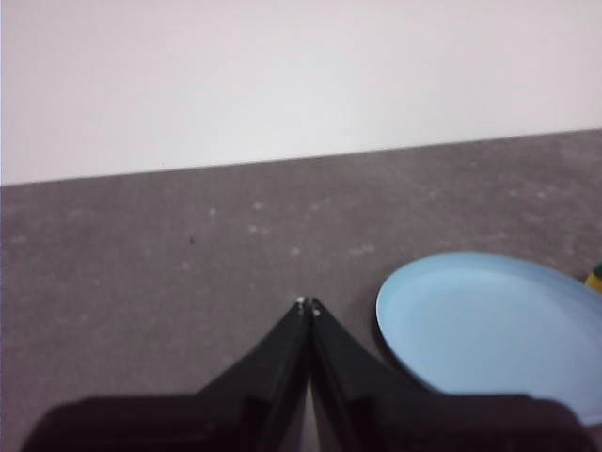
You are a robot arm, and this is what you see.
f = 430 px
What's the distance to the plate near (x=494, y=330) from the camera position?
[A] 14.5 inches
[B] 5.2 inches
[C] 3.1 inches
[D] 8.7 inches
A
Pick the farther one: the surface at (x=218, y=81) or the surface at (x=245, y=301).
[A] the surface at (x=218, y=81)
[B] the surface at (x=245, y=301)
A
The surface at (x=240, y=24) is how far from the camera?
[A] 17.7 inches
[B] 11.6 inches
[C] 27.2 inches
C
Distance of the surface at (x=451, y=106) from the lens?
[A] 64.4 inches
[B] 33.2 inches
B
How far is the surface at (x=175, y=284) from where the picture was taken?
[A] 30.5 inches
[B] 17.4 inches
B
does the surface at (x=567, y=49) sit further than 60 inches away from the lens
[A] Yes
[B] No
B
Depth estimate for the surface at (x=333, y=281), please.
[A] 26.3 inches
[B] 11.7 inches
[C] 39.4 inches
[D] 17.6 inches
D
